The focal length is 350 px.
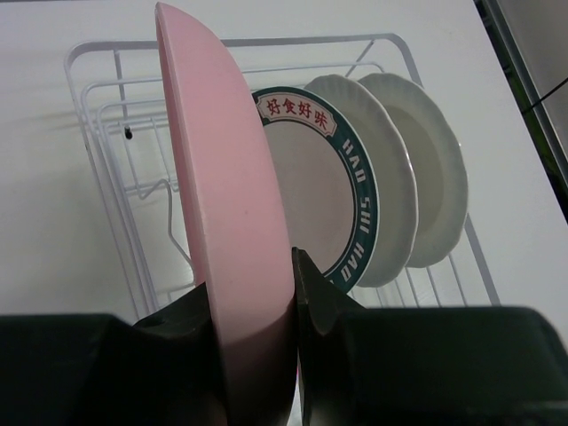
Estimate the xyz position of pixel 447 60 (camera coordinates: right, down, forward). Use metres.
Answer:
(0.258, -0.246, 0.555)

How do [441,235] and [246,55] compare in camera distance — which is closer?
[441,235]

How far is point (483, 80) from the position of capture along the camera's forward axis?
22.90 inches

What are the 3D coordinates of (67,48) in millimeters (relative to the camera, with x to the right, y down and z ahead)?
(-211, -158, 329)

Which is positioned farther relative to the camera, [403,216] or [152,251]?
[152,251]

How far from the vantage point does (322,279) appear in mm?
104

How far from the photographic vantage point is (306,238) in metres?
0.275

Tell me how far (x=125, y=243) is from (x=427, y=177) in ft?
0.877

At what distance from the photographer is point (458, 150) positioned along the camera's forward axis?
0.242m

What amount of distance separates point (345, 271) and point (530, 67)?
78.7 centimetres

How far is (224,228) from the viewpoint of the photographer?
0.082 meters

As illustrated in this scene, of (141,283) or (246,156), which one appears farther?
(141,283)

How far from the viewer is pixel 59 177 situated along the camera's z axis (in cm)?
30.5

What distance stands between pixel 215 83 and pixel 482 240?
20.27 inches

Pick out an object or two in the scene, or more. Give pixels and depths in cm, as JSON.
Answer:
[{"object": "teal-rimmed plate", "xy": [311, 186], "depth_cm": 26.8}, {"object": "pink plate", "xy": [222, 196], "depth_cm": 8.3}]

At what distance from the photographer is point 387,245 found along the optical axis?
257 millimetres

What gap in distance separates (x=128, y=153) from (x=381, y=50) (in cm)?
37.8

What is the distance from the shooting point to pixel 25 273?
11.08 inches
